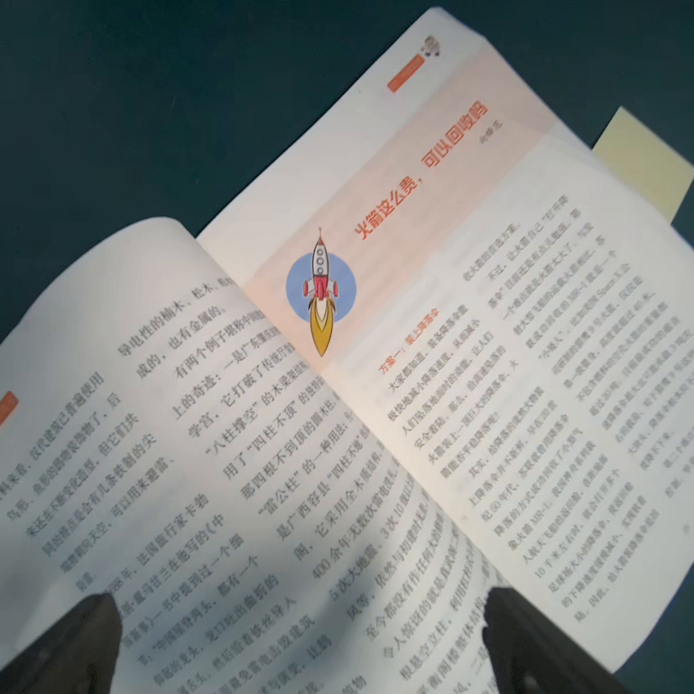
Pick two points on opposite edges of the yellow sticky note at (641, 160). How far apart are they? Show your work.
Physical size ~ 5.0 cm
Opposite edges: (605, 129), (684, 196)
Size in the image = sqrt((684 - 605)**2 + (196 - 129)**2) = 104 px
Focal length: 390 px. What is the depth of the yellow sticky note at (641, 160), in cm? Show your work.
Depth = focal length * physical size / size in the image = 390 * 5.0 / 104 = 18.8 cm
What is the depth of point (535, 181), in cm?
18.4
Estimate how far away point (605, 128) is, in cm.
19.3
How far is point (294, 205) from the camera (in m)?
0.173
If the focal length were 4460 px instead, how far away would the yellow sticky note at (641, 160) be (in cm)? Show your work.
Depth = focal length * physical size / size in the image = 4460 * 5.0 / 104 = 214.4 cm
